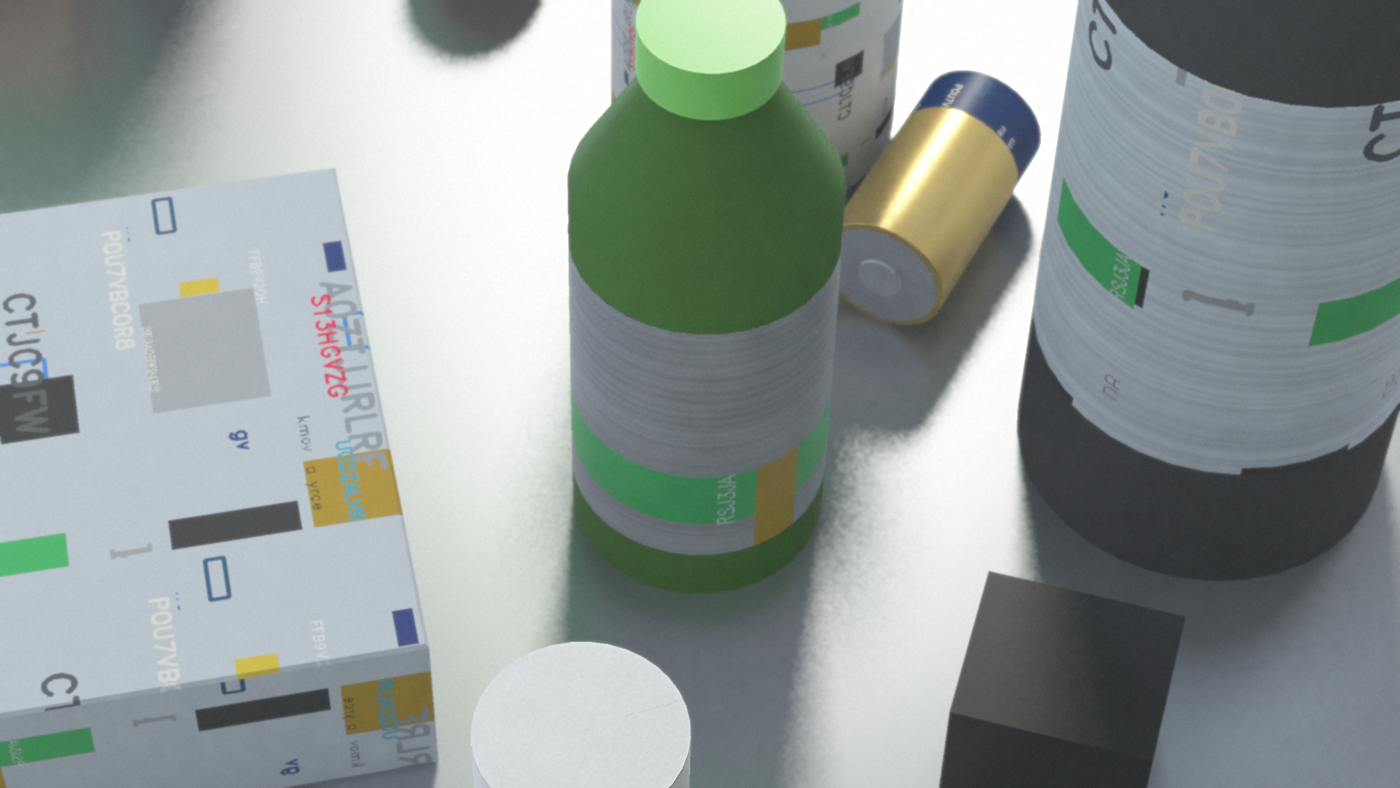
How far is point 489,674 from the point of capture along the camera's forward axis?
72.0 cm

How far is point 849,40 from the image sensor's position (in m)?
0.77

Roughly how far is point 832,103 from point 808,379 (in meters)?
0.11

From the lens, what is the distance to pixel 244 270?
2.419 ft

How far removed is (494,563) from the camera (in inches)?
29.14

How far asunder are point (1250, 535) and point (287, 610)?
0.22 m

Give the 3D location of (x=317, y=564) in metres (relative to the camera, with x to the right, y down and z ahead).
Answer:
(-0.082, 0.037, 0.683)

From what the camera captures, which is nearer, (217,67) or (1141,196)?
(1141,196)

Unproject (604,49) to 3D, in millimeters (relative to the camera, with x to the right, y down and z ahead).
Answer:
(-25, -92, 850)

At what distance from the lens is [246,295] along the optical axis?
73.2 cm

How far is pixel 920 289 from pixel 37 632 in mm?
232

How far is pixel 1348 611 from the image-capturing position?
28.97 inches

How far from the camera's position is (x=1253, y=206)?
2.116 ft

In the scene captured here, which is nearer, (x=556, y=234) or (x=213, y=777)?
(x=213, y=777)

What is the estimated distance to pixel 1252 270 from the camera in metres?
0.66

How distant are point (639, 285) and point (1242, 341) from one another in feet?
0.42

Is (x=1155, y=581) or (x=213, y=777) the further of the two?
(x=1155, y=581)
